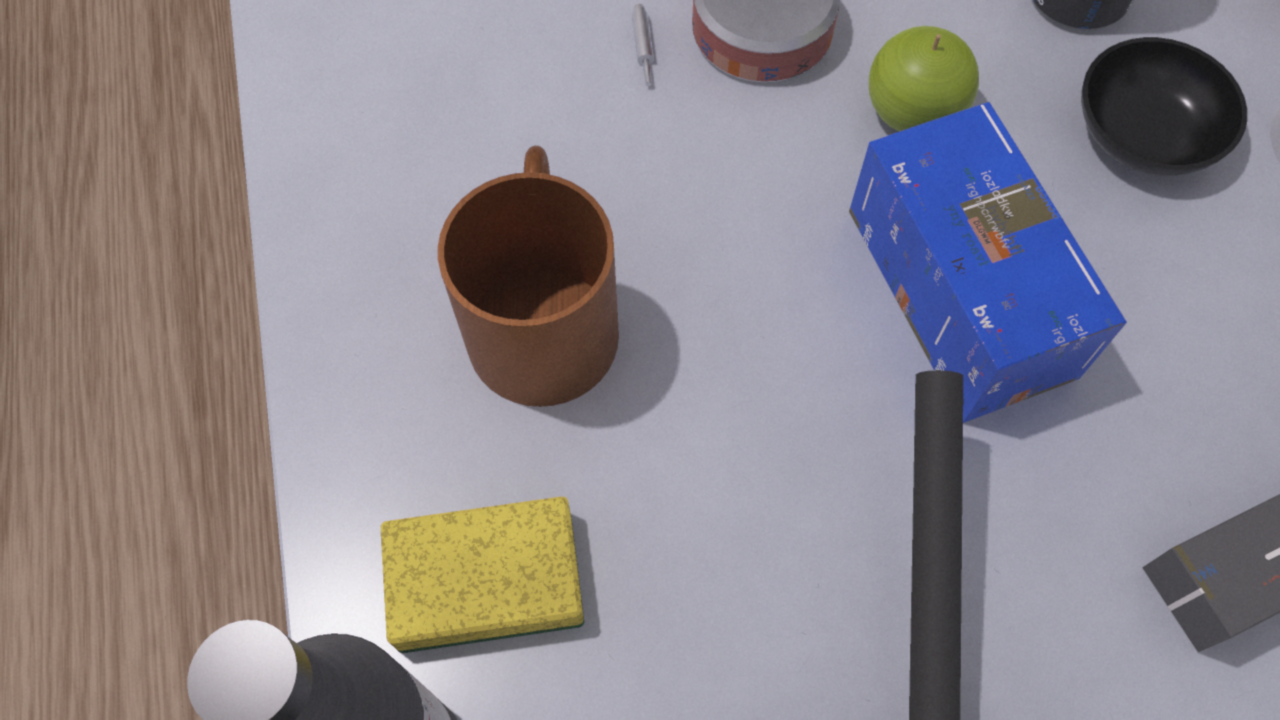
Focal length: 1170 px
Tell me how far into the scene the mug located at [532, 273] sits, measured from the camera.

0.632 m

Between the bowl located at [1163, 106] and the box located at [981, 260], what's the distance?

0.205 m

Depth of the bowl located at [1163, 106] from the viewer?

0.675 m

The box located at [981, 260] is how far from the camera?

0.560 m

